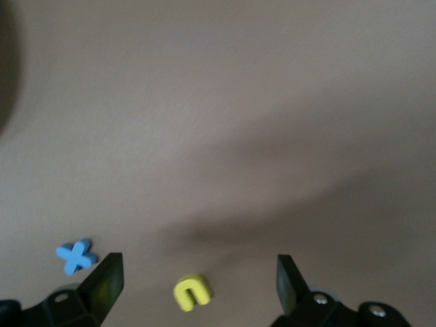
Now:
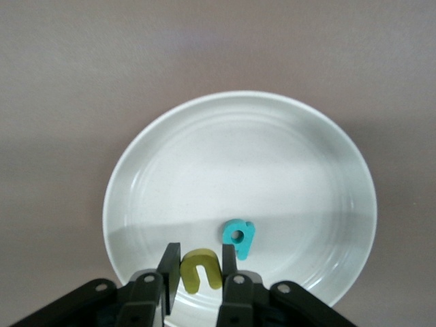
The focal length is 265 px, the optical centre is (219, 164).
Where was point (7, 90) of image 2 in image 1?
[376, 92]
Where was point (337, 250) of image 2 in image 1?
out of view
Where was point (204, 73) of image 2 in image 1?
out of view
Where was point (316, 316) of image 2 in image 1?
on the gripper
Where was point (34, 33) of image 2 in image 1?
[397, 23]
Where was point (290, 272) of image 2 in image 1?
out of view
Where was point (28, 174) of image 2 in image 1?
[410, 174]
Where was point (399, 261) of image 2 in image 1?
out of view
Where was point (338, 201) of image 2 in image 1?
out of view
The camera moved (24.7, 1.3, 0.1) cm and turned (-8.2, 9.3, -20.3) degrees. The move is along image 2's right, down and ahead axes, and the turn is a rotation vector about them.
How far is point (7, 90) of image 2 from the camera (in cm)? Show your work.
Same point in image 1: (376, 92)
Lens distortion: small
Corrected for the turn = (376, 92) rotated by (8.2, -9.3, 20.3) degrees = (348, 108)
Parallax in x = 348 - 7 = 341 px
Pixels from centre = 348 - 219 = 129 px
Depth = (focal length × move right - pixels from centre × move ahead) / parallax = (265 × 24.7 - 129 × 0.1) / 341 = (6545.5 - 12.9) / 341 = 6532.6 / 341 = 19.2 cm
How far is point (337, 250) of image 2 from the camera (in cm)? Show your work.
Same point in image 1: out of view, so can't triangulate
Depth by eye ≈ 20.8 cm
